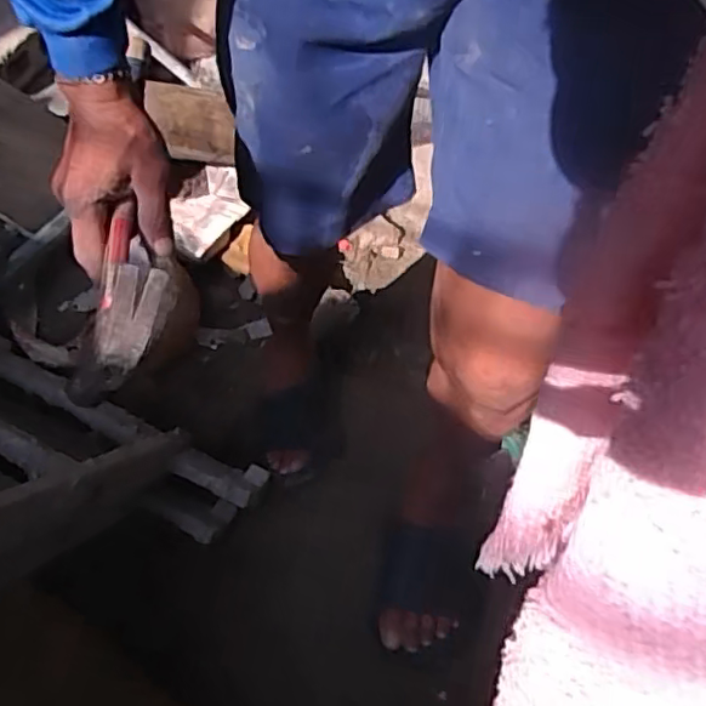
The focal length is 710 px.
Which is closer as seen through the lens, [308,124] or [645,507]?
[645,507]

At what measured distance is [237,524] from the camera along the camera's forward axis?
97.7cm

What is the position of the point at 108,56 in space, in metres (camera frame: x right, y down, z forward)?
(-0.171, -0.207, 0.463)

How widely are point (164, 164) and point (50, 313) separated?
0.765m

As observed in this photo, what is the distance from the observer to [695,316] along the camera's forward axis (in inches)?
4.31

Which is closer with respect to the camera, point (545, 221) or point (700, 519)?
point (700, 519)

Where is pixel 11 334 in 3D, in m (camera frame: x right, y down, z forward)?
(-0.571, -0.036, 1.124)

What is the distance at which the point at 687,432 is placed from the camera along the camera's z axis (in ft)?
0.384

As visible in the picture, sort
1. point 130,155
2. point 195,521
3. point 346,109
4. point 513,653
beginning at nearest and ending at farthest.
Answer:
1. point 513,653
2. point 130,155
3. point 346,109
4. point 195,521

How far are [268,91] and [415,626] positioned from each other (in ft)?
1.985

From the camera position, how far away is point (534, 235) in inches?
17.20

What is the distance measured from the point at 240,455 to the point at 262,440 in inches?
1.58

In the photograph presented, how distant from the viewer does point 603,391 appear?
0.476 feet

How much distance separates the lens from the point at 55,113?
1.474 metres

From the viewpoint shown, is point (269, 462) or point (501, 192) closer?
point (501, 192)

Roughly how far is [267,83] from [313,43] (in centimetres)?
5.7

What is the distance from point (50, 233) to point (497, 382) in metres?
0.949

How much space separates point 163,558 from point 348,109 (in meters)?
0.626

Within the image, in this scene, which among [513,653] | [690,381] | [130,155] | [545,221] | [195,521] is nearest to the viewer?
[690,381]

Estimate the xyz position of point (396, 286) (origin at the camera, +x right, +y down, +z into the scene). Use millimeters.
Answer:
(74, -135, 1375)

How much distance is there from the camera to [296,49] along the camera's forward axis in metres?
0.513

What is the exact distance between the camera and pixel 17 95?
4.486 ft

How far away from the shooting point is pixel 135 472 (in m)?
0.940
